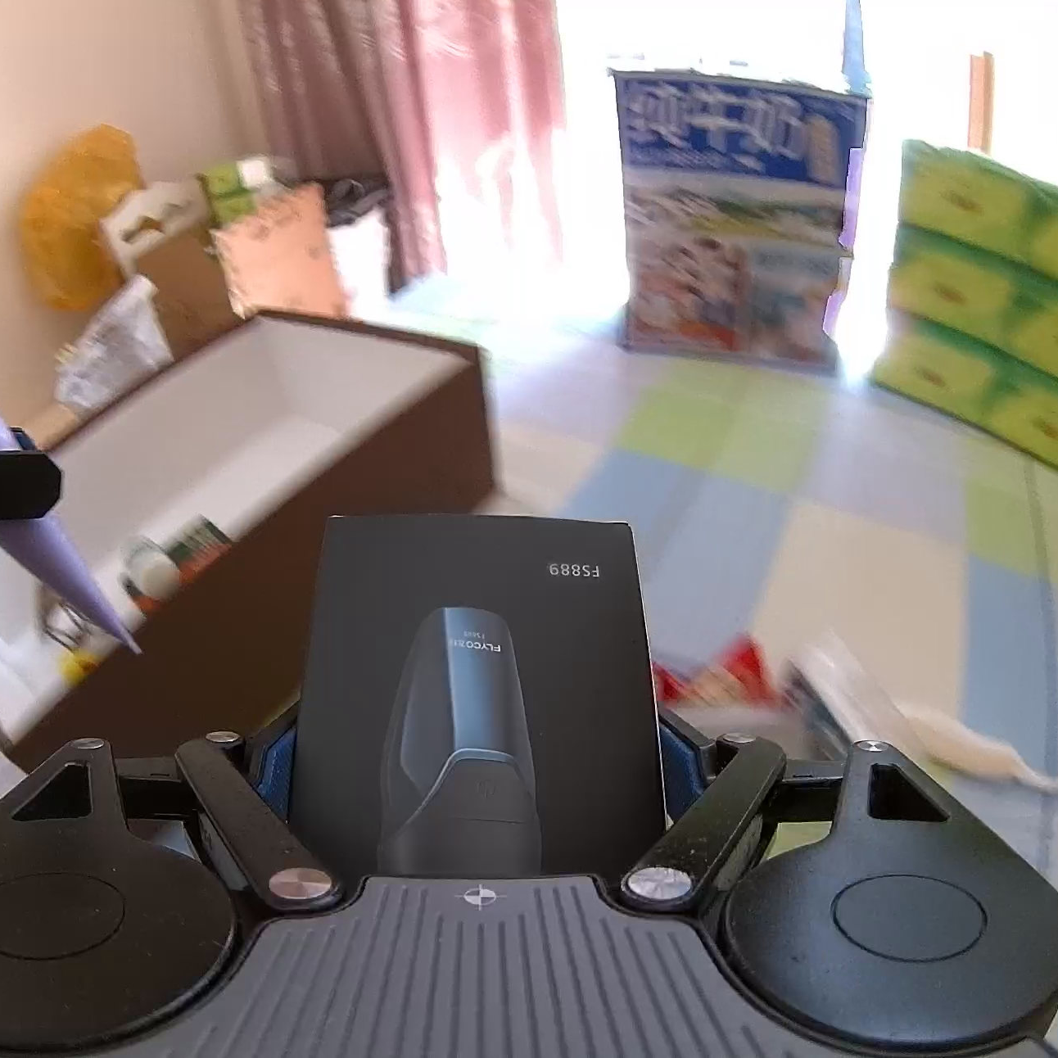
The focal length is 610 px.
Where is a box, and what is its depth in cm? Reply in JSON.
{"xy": [478, 719], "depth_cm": 10.3}
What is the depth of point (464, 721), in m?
0.10
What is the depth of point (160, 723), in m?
0.26
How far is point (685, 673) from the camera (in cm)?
32.2
